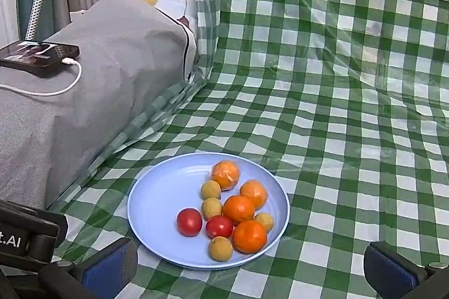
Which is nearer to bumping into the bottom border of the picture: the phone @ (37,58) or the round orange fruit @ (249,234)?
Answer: the round orange fruit
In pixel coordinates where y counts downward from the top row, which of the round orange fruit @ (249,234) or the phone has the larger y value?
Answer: the round orange fruit
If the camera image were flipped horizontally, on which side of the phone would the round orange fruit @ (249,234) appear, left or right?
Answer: left
